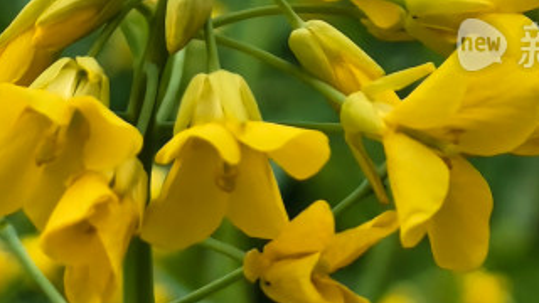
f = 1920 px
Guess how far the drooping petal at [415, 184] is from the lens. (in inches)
Approx. 5.2 in.

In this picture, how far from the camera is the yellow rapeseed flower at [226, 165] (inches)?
Approx. 5.2 in.

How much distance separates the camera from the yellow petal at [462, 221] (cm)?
Approx. 13.8 cm.

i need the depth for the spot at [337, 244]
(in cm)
Approx. 13.6 cm.

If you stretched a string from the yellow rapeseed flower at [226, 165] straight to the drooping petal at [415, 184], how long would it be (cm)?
Approx. 1.3 cm.

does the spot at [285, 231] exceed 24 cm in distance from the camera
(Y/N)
N.

